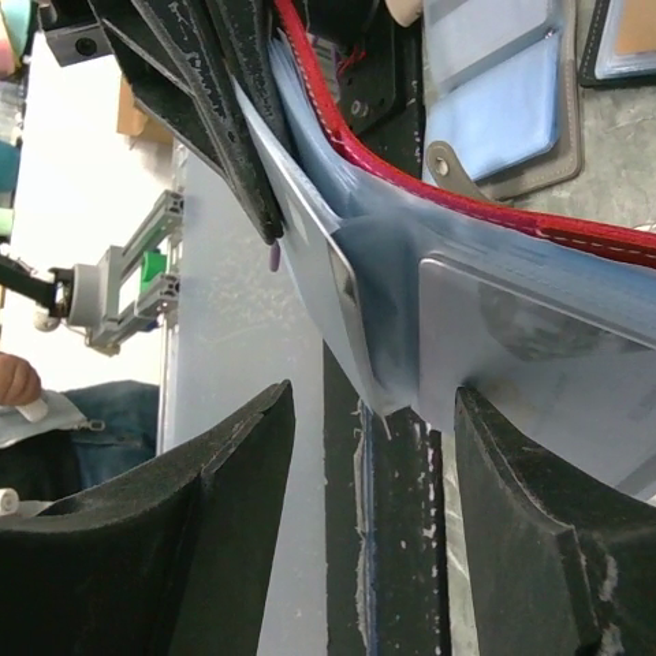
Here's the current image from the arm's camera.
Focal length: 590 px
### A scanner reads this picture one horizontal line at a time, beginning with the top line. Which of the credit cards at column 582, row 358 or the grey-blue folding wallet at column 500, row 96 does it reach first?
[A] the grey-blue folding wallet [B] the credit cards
A

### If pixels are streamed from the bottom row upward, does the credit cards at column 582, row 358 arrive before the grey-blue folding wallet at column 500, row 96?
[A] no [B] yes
B

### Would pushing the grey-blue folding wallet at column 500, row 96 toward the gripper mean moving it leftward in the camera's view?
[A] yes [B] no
A

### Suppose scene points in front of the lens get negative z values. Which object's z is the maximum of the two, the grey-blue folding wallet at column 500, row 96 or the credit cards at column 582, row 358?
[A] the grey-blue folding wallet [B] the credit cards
B

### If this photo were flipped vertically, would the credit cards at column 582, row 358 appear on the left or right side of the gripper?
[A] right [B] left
A

